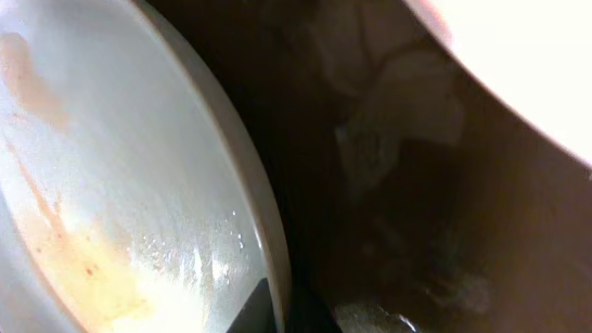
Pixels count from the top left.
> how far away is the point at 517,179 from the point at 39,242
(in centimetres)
18.4 cm
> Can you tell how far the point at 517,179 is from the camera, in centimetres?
6.9 cm
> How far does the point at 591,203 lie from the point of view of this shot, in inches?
2.5 in
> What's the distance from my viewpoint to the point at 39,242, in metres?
0.155 m
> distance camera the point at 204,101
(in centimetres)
9.2 cm
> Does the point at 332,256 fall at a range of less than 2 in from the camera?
No
